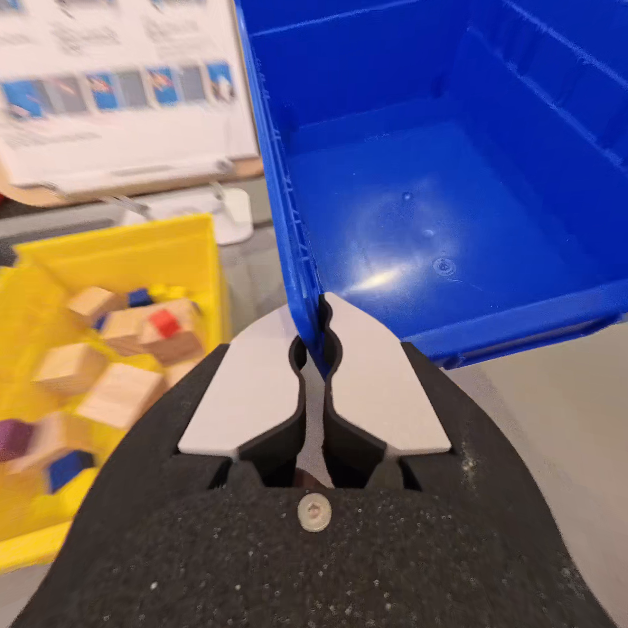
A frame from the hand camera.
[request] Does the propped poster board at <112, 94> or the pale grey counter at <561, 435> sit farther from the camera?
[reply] propped poster board
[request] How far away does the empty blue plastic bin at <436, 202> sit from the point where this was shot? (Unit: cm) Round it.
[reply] 23
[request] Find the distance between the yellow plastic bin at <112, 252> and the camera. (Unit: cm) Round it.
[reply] 34
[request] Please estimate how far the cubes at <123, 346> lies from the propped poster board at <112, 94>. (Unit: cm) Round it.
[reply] 28
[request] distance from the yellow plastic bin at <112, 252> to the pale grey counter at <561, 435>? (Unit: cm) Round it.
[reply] 51
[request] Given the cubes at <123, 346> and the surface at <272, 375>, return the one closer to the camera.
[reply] surface at <272, 375>
